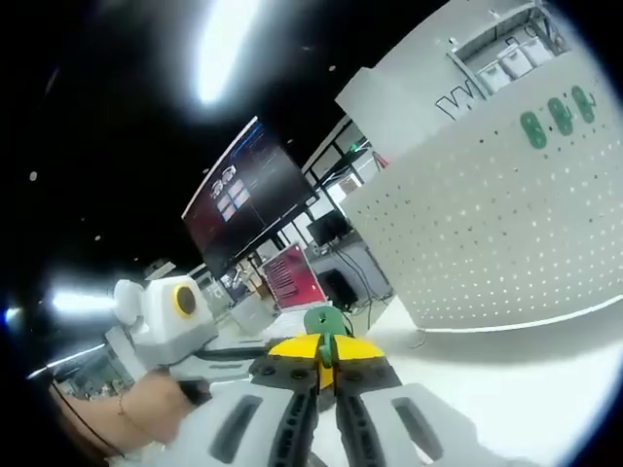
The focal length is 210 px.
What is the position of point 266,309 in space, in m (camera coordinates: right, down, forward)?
(-1.300, 1.597, 4.361)

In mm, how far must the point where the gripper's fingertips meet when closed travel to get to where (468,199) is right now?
243

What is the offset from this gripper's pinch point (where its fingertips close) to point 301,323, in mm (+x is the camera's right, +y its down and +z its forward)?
(-92, 246, 566)

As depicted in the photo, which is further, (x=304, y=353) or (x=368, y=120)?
(x=368, y=120)

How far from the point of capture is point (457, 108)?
173.3 centimetres

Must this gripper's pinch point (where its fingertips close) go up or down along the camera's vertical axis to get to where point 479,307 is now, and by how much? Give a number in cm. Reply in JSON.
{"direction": "down", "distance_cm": 7.3}

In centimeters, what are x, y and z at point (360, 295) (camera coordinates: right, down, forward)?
(50.5, 76.7, 273.4)

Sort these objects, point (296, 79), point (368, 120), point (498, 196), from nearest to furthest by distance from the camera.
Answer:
point (498, 196) < point (296, 79) < point (368, 120)

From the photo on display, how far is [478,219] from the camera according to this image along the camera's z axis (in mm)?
233

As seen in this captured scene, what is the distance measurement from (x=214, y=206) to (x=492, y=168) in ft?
2.697

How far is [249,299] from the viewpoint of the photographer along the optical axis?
431.0cm

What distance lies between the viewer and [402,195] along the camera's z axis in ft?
1.019

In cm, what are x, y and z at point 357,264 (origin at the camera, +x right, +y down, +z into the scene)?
(43.4, 31.7, 261.0)

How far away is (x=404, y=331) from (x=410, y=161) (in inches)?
16.95

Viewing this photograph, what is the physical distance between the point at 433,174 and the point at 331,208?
5.031 metres

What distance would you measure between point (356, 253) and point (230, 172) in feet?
6.899

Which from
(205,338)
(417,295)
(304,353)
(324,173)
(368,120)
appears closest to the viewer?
(304,353)

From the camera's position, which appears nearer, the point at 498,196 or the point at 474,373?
the point at 498,196

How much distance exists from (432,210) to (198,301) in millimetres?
321

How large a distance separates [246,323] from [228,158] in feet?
13.365

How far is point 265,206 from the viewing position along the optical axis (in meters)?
0.633

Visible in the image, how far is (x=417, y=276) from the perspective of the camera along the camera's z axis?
37.2cm

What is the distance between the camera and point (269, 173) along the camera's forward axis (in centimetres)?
59.7

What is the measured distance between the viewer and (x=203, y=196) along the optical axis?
0.717 meters

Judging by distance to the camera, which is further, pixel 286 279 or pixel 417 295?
pixel 286 279

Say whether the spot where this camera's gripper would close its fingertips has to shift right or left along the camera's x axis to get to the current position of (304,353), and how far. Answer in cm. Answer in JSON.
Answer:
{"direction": "left", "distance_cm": 2.0}

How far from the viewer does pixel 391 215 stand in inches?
13.63
